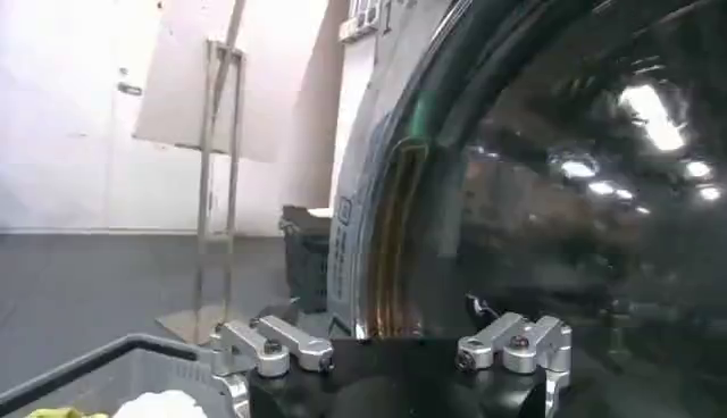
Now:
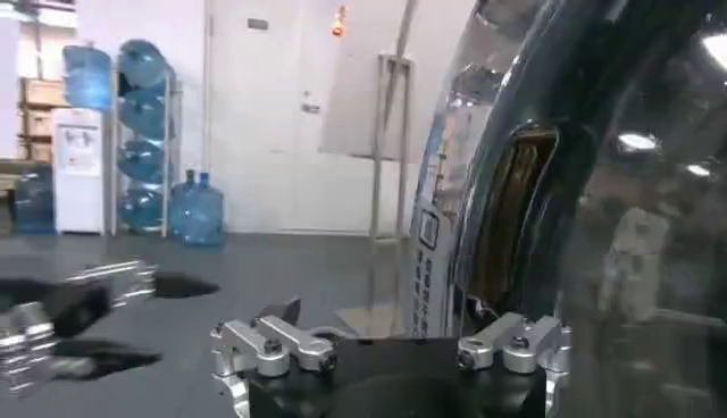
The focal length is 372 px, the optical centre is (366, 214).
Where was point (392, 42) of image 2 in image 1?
[222, 29]
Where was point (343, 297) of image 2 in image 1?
[167, 301]
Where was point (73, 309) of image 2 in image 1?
out of view
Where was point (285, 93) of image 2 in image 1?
[94, 66]
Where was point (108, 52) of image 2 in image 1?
out of view
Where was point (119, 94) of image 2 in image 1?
out of view
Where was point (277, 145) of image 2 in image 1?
[83, 128]
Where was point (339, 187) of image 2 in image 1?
[165, 181]
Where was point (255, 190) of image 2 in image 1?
[48, 180]
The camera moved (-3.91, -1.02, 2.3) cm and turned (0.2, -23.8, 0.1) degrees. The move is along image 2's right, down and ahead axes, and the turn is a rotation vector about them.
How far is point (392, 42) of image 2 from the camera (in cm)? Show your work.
Match in image 1: (222, 29)
Lens distortion: small
Without the rotation = (222, 29) rotated by (-0.2, 23.8, -0.1) degrees = (383, 43)
Disparity in x = 383 − 392 = -9 px, too small to triangulate
Depth ≈ 132.7 cm
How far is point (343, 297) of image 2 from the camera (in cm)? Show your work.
Match in image 1: (167, 301)
Lens distortion: small
Without the rotation = (167, 301) rotated by (-0.2, 23.8, -0.1) degrees = (338, 292)
Disparity in x = 338 − 343 = -5 px, too small to triangulate
Depth ≈ 178.1 cm
